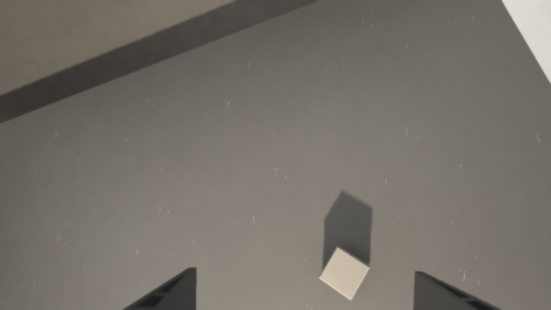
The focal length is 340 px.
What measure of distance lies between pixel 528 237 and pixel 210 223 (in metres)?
0.382

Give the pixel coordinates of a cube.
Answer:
(344, 272)

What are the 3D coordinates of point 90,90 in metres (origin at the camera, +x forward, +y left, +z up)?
(0.590, 0.324, 0.112)

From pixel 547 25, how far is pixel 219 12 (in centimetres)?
122.0

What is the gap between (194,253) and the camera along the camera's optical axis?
18.22 inches

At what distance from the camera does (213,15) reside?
0.660 metres

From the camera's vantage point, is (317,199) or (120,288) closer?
(317,199)

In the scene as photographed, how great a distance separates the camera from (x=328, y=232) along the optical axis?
16.77 inches

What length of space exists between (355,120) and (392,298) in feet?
0.735

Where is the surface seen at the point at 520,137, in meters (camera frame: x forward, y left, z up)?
(0.401, -0.292, 0.021)

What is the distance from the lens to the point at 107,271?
0.488 meters

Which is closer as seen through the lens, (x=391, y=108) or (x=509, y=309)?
(x=509, y=309)

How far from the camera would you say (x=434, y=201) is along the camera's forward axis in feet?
1.331

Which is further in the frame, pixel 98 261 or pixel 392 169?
pixel 98 261

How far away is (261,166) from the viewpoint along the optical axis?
473 millimetres

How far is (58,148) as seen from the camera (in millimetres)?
573

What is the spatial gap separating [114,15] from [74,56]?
0.471ft

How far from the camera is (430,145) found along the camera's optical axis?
42.4 cm
